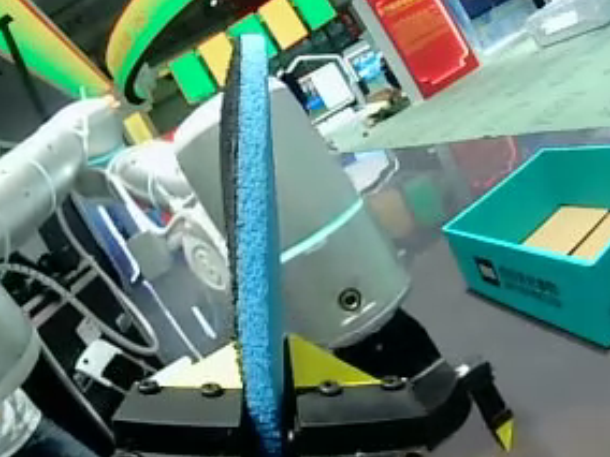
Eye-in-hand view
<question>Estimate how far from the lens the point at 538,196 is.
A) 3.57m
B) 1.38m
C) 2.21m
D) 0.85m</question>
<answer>D</answer>
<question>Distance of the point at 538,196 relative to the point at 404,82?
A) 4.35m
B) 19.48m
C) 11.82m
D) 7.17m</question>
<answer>D</answer>
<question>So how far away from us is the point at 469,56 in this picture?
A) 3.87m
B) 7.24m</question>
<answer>B</answer>
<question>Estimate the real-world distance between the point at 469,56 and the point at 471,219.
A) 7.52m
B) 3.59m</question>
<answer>A</answer>
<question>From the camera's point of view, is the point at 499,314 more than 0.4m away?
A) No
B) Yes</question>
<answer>B</answer>
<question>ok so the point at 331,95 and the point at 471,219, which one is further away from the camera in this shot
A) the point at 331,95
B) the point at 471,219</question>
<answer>A</answer>
